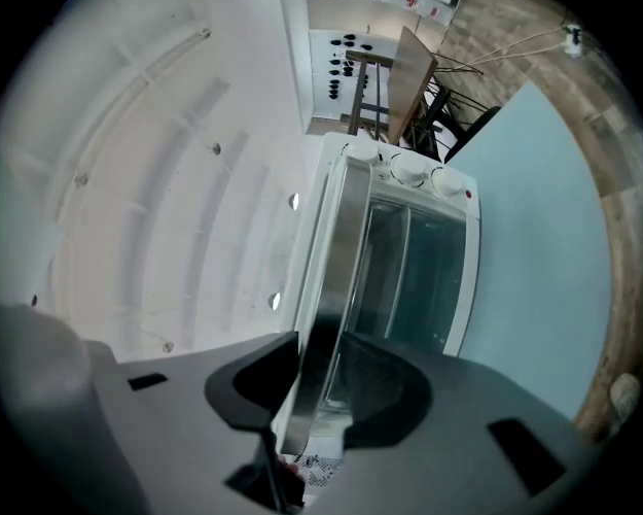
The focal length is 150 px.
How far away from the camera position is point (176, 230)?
216.0cm

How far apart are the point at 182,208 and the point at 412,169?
3.430m

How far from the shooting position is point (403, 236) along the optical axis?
18.3 centimetres

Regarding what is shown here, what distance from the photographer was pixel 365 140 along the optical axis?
0.544 feet

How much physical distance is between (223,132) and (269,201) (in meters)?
2.993

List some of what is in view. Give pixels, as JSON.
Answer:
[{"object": "door handle", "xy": [334, 252]}]

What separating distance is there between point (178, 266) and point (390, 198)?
3595 millimetres

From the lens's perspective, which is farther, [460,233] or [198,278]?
[198,278]

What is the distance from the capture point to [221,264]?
3700 mm

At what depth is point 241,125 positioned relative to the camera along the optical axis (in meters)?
2.852

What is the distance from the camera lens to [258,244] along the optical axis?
526.0 centimetres

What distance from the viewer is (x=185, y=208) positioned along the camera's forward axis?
7.393ft

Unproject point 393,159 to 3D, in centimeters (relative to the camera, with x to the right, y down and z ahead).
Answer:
(9.0, -12.3, 16.4)

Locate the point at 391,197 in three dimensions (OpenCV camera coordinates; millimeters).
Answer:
(86, -74, 175)

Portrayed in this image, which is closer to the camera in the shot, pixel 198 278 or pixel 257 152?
pixel 198 278

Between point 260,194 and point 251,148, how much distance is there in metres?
1.532

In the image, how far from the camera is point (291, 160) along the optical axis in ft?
14.088

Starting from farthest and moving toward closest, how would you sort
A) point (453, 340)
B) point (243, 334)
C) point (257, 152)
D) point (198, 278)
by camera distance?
point (243, 334)
point (257, 152)
point (198, 278)
point (453, 340)
